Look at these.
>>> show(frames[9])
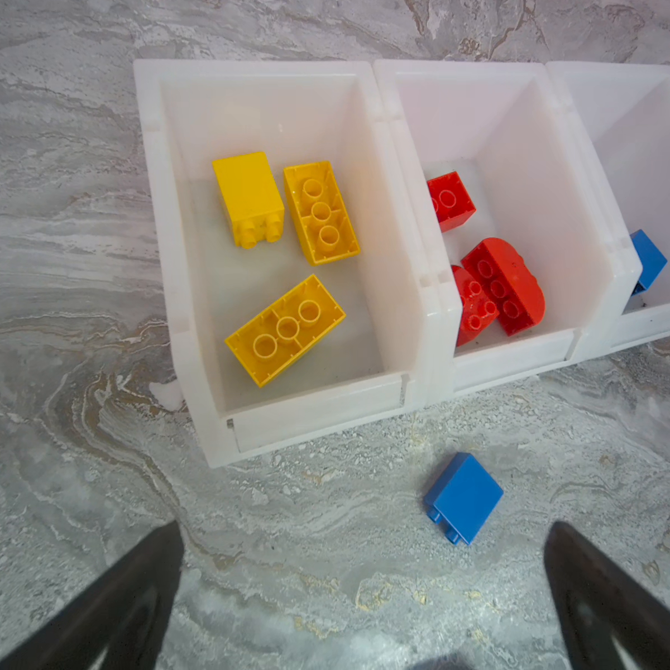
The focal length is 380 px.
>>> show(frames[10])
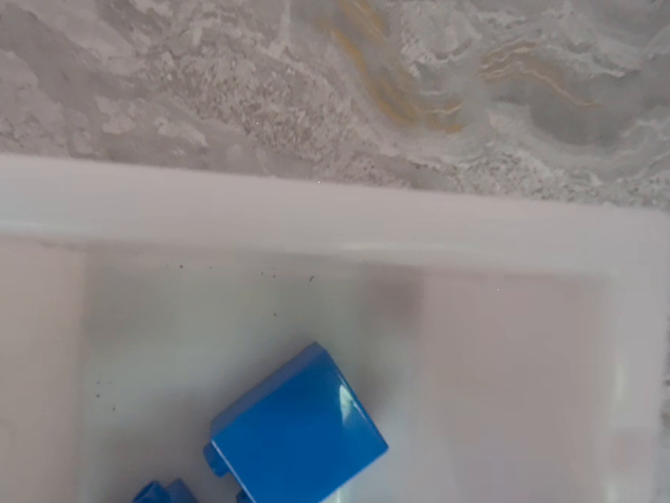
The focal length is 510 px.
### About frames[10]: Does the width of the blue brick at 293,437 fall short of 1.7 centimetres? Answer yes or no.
No

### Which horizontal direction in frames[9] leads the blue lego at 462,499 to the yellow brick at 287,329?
left

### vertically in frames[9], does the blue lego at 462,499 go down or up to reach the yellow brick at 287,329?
up

